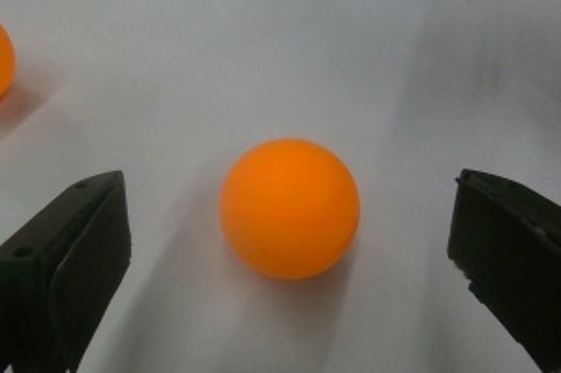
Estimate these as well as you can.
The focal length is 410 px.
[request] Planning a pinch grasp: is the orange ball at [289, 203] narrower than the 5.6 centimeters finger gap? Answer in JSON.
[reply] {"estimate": true}
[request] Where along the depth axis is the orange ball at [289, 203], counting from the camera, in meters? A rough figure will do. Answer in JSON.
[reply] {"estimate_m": 0.10}
